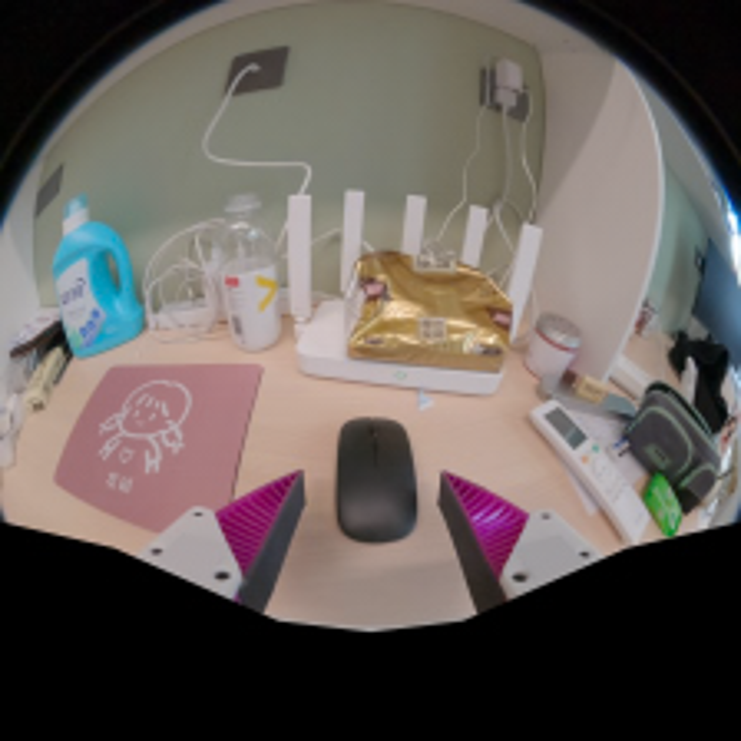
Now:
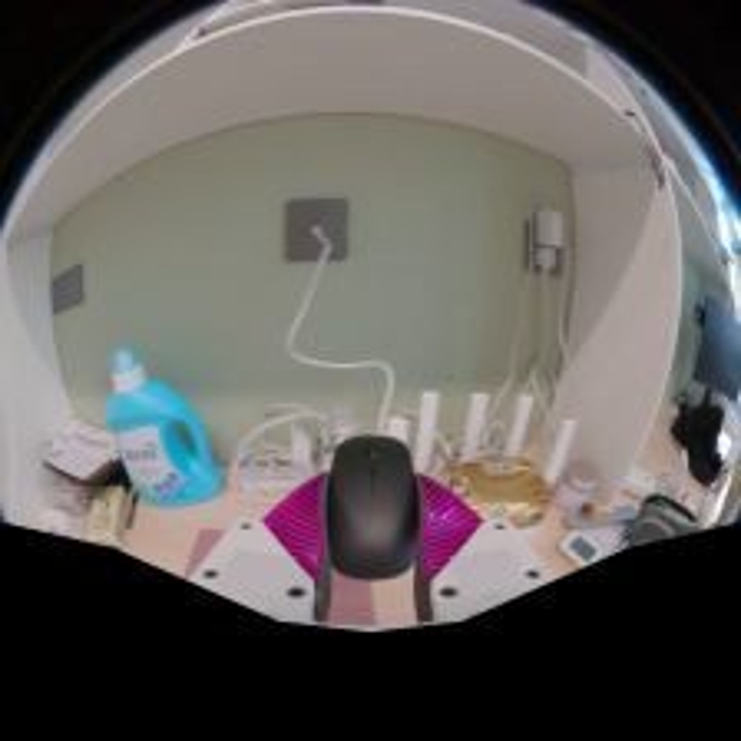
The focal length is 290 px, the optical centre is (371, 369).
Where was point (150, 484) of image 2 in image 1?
[77, 329]
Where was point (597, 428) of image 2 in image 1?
[578, 280]
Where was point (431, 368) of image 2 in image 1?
[368, 183]
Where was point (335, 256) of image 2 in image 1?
[270, 84]
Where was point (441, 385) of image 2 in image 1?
[378, 202]
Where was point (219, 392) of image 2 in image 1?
[152, 226]
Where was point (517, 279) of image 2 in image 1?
[473, 111]
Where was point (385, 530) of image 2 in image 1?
moved
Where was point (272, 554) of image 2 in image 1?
on the gripper
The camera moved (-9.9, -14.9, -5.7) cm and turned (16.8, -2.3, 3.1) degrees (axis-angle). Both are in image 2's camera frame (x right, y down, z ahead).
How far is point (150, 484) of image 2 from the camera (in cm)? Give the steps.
In image 1: (77, 329)
Lens distortion: too large to triangulate
Depth ≈ 34.2 cm
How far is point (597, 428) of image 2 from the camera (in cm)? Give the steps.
In image 1: (578, 280)
Lens distortion: too large to triangulate
Depth ≈ 38.2 cm
